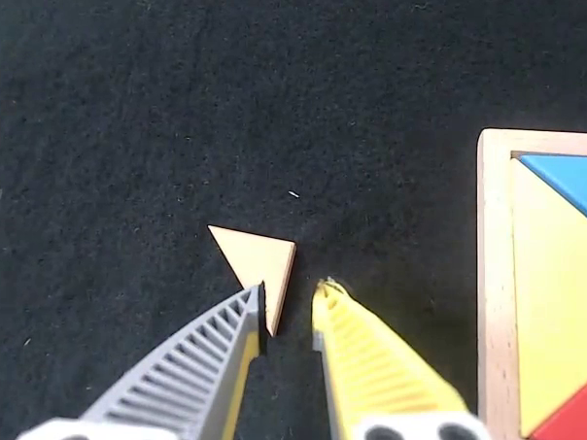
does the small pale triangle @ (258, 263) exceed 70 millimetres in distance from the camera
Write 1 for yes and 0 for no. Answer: 1
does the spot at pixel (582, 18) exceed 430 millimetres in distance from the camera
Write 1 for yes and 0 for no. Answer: 0
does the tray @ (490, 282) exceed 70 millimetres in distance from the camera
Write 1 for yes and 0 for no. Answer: 1
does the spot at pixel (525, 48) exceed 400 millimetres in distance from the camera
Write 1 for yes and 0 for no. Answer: 0
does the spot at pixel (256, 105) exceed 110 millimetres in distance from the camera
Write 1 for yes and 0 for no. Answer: 1
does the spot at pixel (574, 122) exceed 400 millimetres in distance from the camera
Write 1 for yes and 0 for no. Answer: 0
